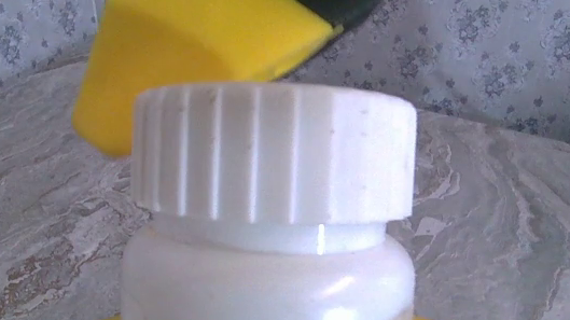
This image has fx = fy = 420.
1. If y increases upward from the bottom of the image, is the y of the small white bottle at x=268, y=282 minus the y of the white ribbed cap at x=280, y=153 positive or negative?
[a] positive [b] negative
b
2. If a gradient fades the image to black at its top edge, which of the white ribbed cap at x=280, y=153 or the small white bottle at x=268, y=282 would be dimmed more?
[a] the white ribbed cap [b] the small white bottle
a
